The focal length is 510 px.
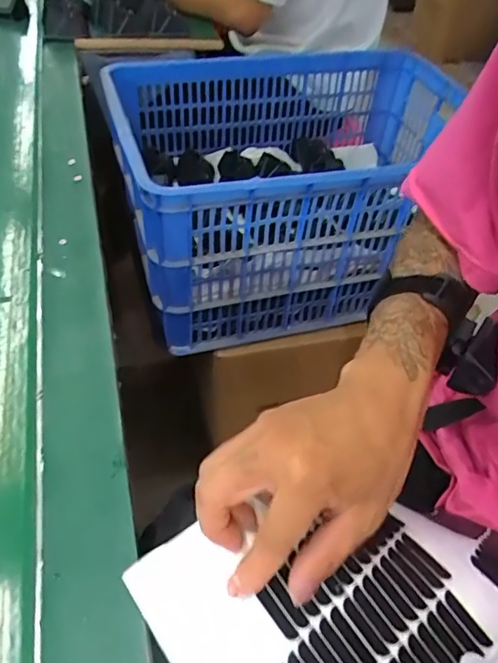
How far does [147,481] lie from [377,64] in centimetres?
88.4

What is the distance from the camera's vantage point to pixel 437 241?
15.54 inches

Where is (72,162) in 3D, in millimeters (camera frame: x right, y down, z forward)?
(-193, -186, 557)

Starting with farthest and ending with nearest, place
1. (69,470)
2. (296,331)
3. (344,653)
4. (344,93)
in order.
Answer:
(344,93), (296,331), (69,470), (344,653)

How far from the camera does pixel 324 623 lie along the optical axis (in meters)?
0.288

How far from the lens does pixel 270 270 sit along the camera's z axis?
745 millimetres

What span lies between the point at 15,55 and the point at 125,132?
0.465 m

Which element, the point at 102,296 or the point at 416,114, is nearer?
the point at 102,296

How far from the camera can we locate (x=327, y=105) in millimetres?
954

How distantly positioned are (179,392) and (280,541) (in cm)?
80.9

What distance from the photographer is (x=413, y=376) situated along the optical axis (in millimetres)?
309

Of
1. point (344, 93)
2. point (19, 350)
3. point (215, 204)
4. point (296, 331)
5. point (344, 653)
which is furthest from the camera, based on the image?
point (344, 93)

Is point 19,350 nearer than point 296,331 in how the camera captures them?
Yes

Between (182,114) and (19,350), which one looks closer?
(19,350)

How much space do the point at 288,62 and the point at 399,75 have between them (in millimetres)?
229

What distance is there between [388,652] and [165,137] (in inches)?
33.48

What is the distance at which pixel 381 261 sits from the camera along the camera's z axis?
2.592ft

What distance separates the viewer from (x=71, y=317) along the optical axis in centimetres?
40.8

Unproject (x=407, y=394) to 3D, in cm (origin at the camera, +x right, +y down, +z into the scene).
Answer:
(9.4, 3.7, 30.1)

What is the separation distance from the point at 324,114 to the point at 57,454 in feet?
2.776

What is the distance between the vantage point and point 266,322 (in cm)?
81.6

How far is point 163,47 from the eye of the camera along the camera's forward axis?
81.9 centimetres

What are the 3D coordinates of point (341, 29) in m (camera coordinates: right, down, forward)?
(0.178, -0.580, 0.975)
